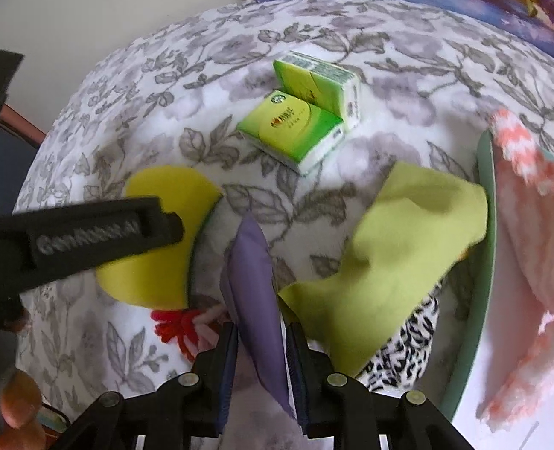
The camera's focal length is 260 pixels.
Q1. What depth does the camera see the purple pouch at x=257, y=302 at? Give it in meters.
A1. 0.096 m

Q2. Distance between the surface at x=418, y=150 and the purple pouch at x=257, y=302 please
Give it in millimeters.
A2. 156 mm

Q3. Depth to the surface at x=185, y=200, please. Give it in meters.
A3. 0.159 m

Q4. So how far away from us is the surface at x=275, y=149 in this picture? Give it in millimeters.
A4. 173 mm

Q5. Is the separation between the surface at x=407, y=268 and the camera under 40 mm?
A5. no

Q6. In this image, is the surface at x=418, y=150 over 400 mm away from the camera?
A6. no

